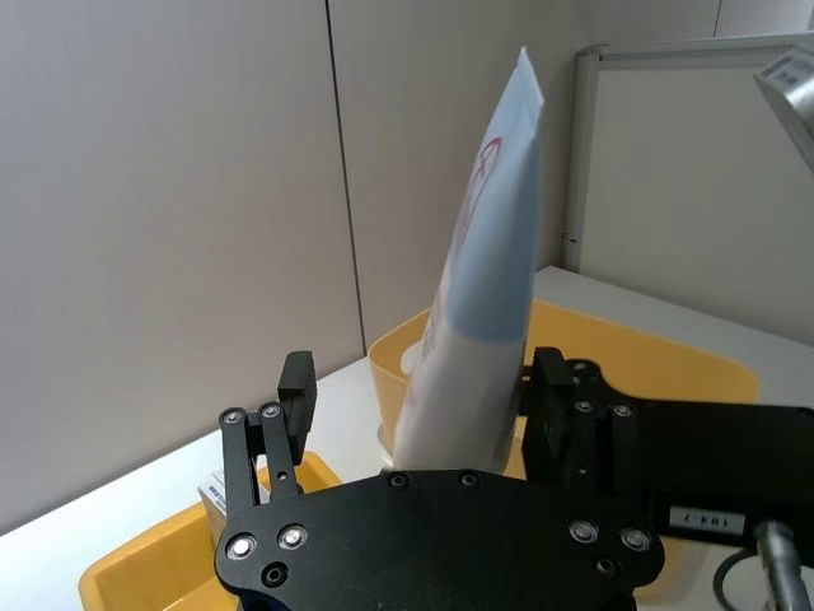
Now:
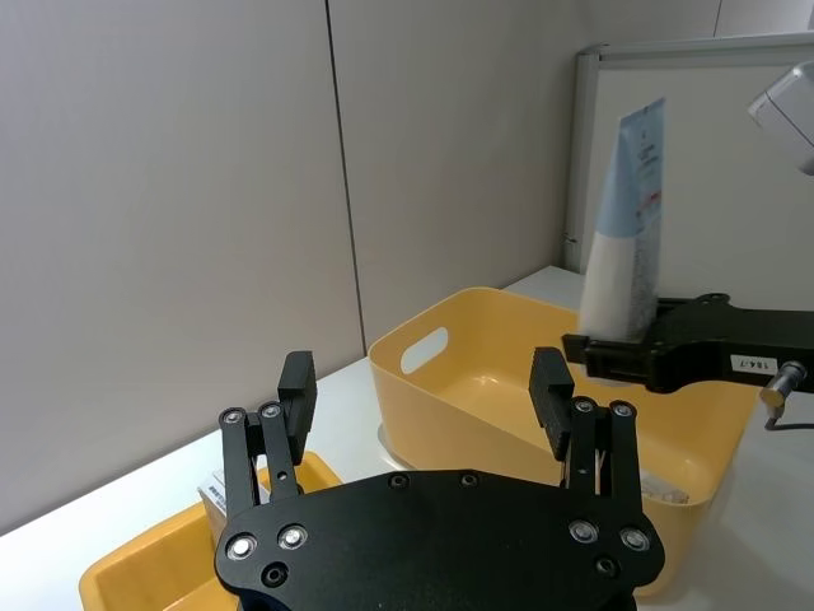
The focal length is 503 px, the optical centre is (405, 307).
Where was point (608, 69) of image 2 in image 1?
[608, 69]
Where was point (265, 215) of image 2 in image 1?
[264, 215]
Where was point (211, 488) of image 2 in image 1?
[211, 488]
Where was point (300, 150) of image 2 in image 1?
[300, 150]
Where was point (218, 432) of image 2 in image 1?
[218, 432]
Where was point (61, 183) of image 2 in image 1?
[61, 183]
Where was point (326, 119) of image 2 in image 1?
[326, 118]
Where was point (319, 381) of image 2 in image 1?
[319, 381]
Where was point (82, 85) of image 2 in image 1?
[81, 85]
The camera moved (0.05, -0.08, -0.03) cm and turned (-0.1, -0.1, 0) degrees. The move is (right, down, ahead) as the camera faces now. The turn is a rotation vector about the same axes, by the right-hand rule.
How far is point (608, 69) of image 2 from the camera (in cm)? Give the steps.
In image 1: (608, 69)
Lens distortion: small
With the camera's turn undone = (608, 69) rotated by (0.1, 0.1, 0) degrees = (609, 68)
Parallax in x = 609 - 608 = 1 px, too small to triangulate
Estimated depth ~ 78.1 cm
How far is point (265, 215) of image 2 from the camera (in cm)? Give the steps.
In image 1: (264, 215)
Lens distortion: small
With the camera's turn undone = (264, 215) rotated by (0.1, 0.1, 0) degrees = (265, 214)
Parallax in y = 214 - 215 = -1 px, too small to triangulate
Estimated depth ~ 53.7 cm
